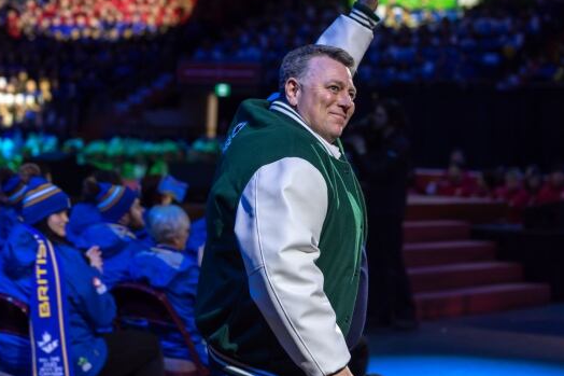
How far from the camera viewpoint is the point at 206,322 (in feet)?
12.9

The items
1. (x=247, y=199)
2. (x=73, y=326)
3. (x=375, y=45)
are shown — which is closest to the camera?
(x=247, y=199)

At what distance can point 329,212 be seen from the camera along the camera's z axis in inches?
149

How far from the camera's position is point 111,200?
27.1 ft

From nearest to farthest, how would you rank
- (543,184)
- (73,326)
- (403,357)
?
(73,326) → (403,357) → (543,184)

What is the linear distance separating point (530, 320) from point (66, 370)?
7.28 metres

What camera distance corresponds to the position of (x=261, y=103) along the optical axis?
405 centimetres

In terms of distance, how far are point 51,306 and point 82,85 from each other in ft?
71.3

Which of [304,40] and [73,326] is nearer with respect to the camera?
[73,326]

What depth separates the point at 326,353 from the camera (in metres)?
3.61

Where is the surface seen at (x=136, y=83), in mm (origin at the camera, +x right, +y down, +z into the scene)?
(-3027, -2167, 28568)

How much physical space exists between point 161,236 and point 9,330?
1.17m

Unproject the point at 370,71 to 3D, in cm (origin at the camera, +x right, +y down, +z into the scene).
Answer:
(148, -193, 2299)

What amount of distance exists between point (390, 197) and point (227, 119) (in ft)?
51.9

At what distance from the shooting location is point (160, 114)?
2836 centimetres

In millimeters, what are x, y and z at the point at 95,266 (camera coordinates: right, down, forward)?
(-901, 379, 6648)

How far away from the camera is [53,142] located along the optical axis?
20643mm

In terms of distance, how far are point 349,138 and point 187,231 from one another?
14.7 feet

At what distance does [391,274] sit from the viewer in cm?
1165

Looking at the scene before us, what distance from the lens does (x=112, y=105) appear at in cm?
2758

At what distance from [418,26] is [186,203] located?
1289 cm

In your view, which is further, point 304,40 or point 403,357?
point 304,40

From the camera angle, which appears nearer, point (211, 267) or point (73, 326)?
point (211, 267)
